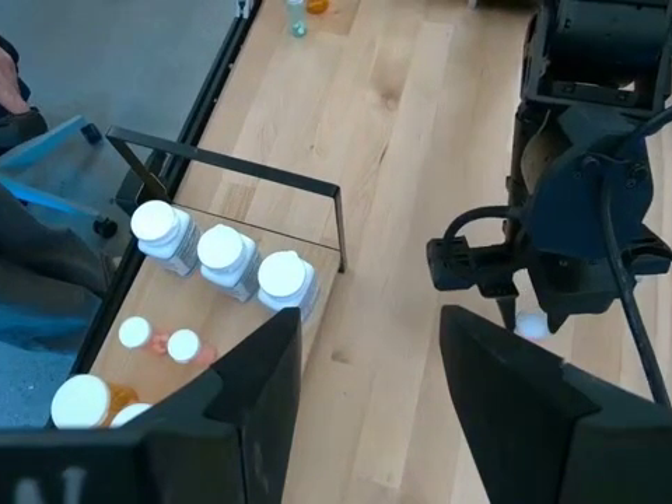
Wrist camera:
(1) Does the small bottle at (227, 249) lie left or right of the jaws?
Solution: Left.
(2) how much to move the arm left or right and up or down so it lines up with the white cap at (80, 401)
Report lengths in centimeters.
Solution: Left 21.6 cm, down 18.8 cm.
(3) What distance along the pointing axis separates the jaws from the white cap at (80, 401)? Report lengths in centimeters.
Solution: 20.4 cm.
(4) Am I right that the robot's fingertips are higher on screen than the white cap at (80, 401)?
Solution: Yes.
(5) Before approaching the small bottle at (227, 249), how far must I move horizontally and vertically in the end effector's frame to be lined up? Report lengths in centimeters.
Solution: Left 10.1 cm, down 8.0 cm.
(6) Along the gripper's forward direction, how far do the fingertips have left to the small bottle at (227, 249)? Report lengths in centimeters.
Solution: 26.7 cm.
